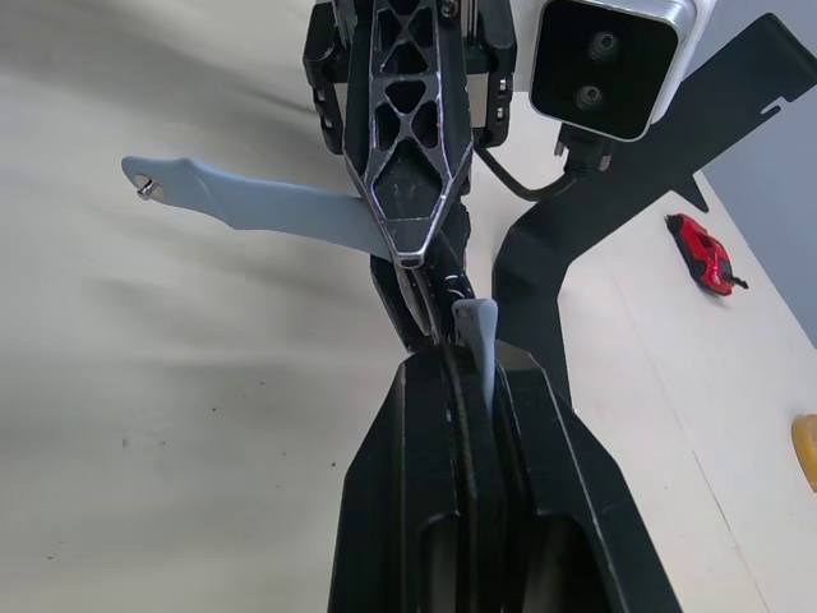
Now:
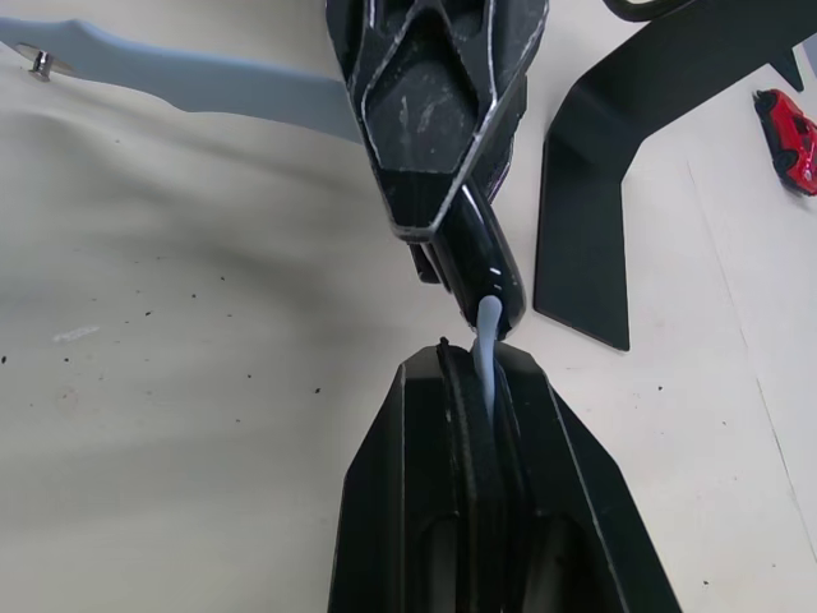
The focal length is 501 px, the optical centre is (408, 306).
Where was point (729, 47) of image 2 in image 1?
[615, 200]
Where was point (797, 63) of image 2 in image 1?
[699, 187]
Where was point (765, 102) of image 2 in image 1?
[674, 224]
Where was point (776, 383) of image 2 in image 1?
[712, 455]
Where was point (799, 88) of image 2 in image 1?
[705, 209]
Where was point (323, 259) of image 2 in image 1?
[333, 369]
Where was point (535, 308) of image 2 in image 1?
hidden
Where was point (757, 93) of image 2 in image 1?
[667, 217]
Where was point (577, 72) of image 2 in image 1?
[515, 215]
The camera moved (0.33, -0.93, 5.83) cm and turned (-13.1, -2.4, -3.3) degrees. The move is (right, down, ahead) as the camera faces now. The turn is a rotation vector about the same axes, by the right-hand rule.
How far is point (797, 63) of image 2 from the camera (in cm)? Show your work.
Match in image 1: (699, 187)
Lens distortion: too large to triangulate
Depth ≈ 54.6 cm
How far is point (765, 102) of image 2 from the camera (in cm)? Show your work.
Match in image 1: (674, 224)
Lens distortion: too large to triangulate
Depth ≈ 43.1 cm
